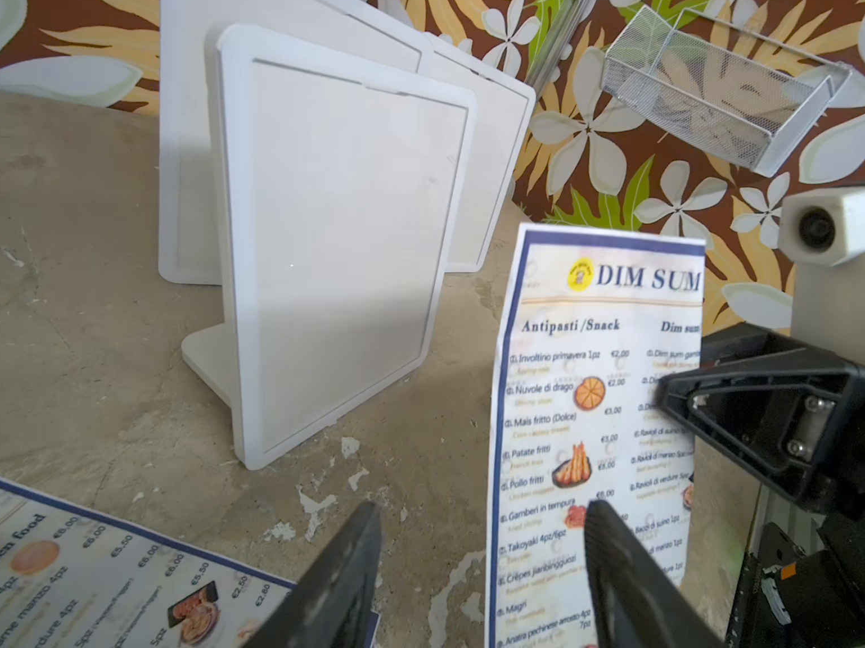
* **vertical aim offset for the menu near [62, 576], gripper frame (m; positive means down):** 0.09
* **the menus near [602, 314] camera depth (m):** 0.16
* **horizontal and vertical gripper correction for the menus near [602, 314] (m; use signs: + is right and down):** [0.05, -0.01]
* **the menu near [62, 576] side-to-side offset relative to the gripper (m; positive means right):** -0.19
* **jaw tips to the menu near [62, 576] forward along the approach axis (m):** 0.04
